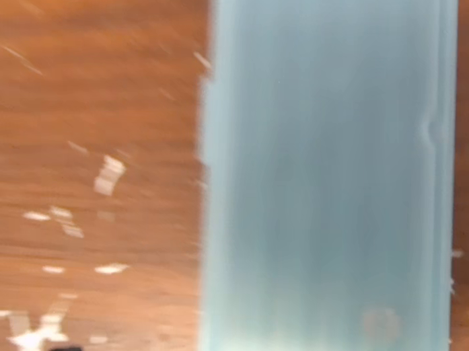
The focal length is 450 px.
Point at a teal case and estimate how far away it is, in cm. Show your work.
Location: (326, 151)
Opposite edges: (202, 126), (451, 133)
Apparent size = √((451 − 202)² + (133 − 126)²) = 249 px
Actual size ≈ 8.6 cm
Distance from the camera = focal length × actual size / apparent size = 450 × 8.6 / 249 = 15.5 cm
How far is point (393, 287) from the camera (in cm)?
13.8
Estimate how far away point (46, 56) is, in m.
0.183
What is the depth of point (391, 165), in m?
0.142
